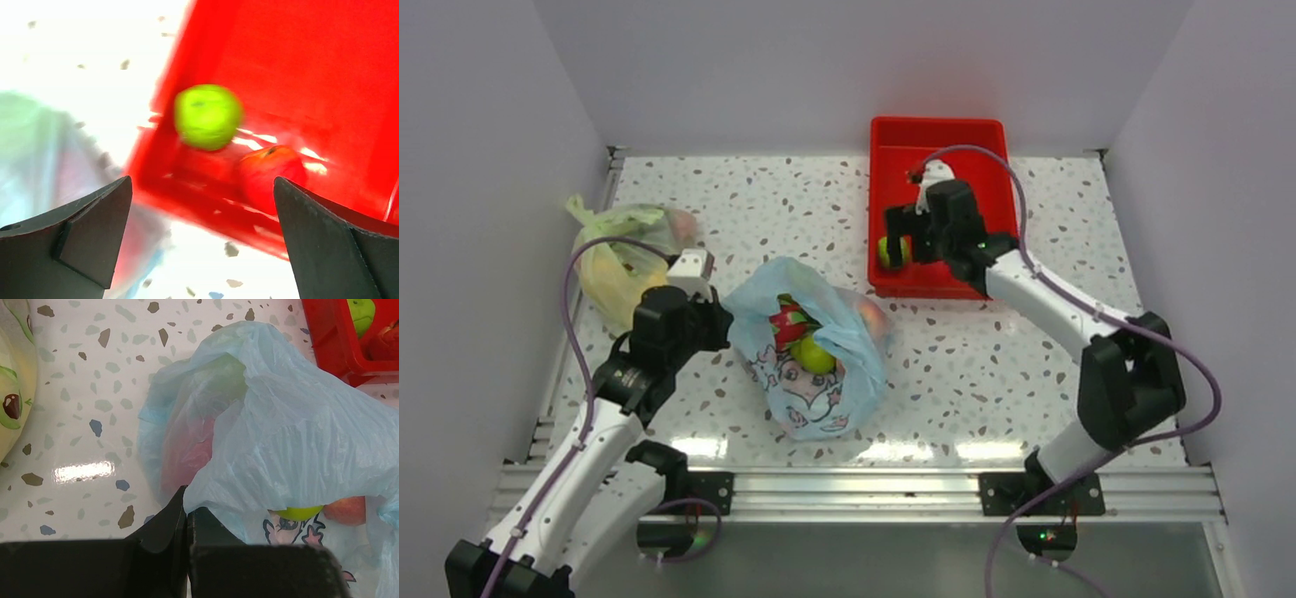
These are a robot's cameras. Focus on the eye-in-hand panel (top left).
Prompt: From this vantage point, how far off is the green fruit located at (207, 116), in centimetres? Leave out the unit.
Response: 22.4

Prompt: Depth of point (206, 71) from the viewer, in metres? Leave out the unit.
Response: 0.288

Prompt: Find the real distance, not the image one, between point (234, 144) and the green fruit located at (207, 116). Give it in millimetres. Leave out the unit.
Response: 73

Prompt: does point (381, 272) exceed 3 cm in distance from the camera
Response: Yes.

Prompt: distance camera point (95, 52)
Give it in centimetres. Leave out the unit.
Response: 30.7

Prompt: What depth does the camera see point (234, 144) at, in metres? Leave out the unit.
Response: 0.285

